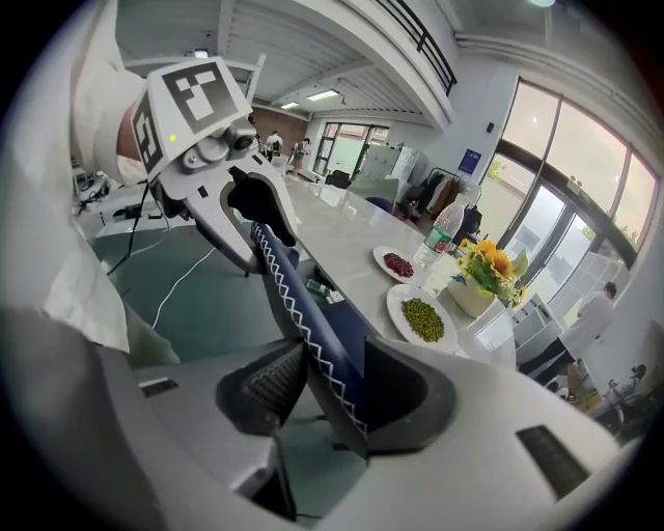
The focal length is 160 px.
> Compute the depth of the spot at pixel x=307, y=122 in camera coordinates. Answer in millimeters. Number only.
5343
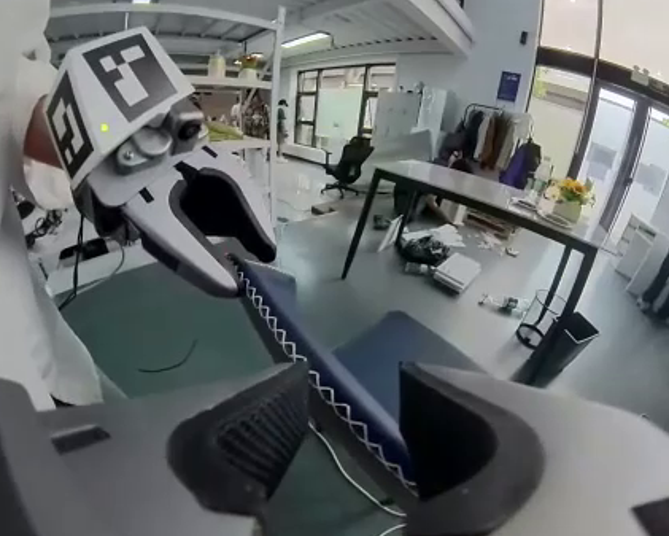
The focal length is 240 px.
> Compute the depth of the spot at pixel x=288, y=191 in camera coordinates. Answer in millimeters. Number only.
3864
